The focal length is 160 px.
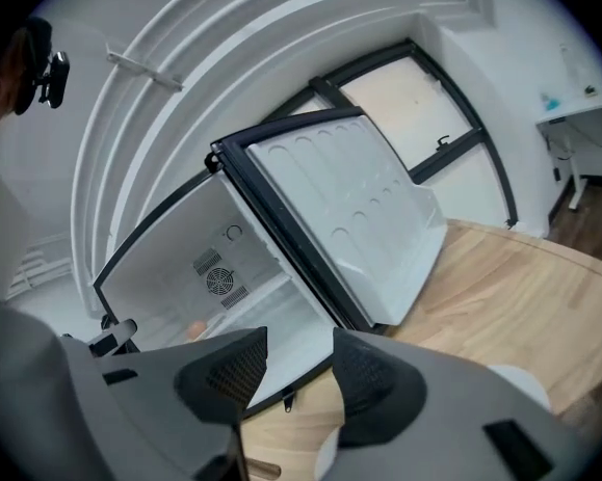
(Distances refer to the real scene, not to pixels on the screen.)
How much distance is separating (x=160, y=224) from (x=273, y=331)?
0.414m

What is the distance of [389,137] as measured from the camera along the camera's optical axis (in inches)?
32.65

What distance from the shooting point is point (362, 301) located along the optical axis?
0.238m

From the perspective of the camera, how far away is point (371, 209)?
11.90 inches

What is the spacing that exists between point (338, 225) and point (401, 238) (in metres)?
0.167

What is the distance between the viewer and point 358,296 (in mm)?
238

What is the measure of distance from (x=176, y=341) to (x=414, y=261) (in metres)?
0.617

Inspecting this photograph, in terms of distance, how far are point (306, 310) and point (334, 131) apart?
19.18 inches

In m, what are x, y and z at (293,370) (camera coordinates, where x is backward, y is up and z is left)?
(-0.277, -0.281, 0.016)

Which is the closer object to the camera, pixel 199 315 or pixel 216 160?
pixel 216 160

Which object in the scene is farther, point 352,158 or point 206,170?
point 352,158

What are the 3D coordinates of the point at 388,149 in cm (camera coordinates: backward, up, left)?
(-35.3, 24.2, -22.6)

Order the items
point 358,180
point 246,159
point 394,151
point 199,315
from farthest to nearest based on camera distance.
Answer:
1. point 199,315
2. point 394,151
3. point 358,180
4. point 246,159

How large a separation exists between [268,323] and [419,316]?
1.336 ft

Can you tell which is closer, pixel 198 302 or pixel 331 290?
pixel 331 290

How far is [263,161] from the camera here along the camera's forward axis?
0.223 metres

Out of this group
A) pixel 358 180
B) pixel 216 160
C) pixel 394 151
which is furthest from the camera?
pixel 394 151

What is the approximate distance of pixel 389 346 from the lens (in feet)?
0.192

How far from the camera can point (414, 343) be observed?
21.9cm

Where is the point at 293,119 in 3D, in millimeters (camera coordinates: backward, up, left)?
(-265, 232, 14)

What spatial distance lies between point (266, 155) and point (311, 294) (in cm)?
25.1

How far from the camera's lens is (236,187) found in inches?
10.28

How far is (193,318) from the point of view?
0.406 m
